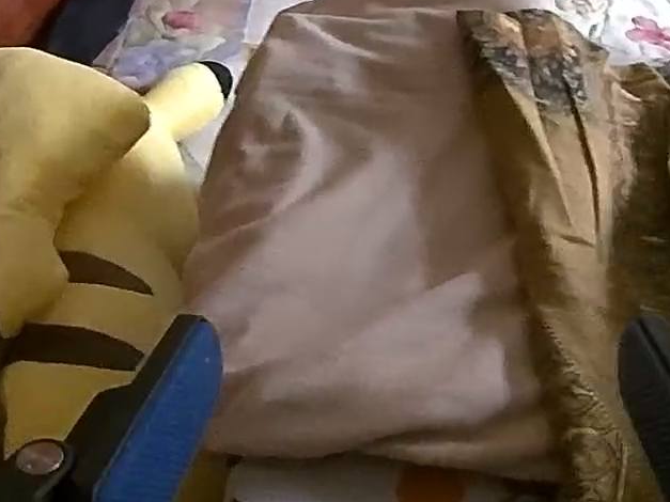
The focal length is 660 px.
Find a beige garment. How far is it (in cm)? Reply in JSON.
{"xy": [355, 275], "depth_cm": 21.4}
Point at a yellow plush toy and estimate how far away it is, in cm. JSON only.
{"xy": [58, 221], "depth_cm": 32.3}
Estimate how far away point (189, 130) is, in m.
0.54
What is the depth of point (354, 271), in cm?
21.5
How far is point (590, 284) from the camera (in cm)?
21.2
